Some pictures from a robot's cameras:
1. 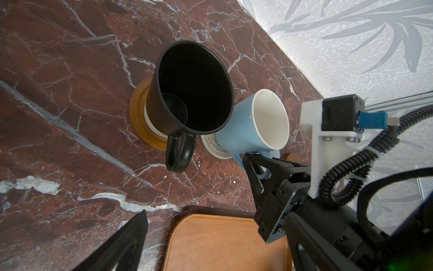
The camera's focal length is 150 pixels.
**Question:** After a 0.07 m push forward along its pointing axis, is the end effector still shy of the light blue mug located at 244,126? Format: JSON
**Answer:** {"result": true}

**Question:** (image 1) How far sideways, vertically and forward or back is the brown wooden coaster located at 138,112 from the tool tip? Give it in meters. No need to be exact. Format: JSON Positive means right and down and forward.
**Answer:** {"right_m": -0.10, "down_m": -0.02, "forward_m": 0.14}

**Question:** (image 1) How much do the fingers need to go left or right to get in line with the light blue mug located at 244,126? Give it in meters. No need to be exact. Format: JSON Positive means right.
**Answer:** {"right_m": 0.04}

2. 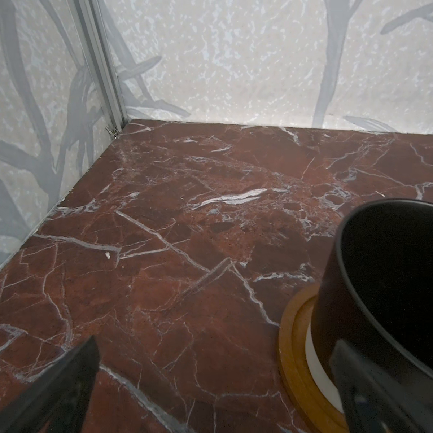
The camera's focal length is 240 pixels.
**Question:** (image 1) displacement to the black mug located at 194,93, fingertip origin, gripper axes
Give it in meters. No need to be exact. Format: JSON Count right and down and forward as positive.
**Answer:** {"right_m": -0.03, "down_m": -0.04, "forward_m": 0.16}

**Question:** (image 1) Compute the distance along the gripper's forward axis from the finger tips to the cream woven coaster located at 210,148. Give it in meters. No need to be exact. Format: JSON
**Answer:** {"result_m": 0.17}

